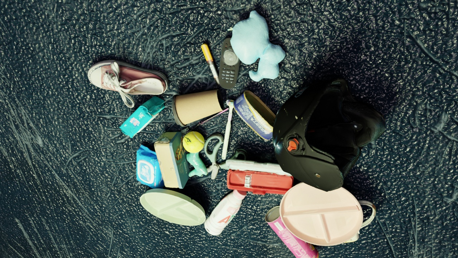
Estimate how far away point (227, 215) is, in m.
1.045
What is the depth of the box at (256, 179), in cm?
97.3
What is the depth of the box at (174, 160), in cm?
101.9
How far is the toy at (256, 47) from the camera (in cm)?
81.1
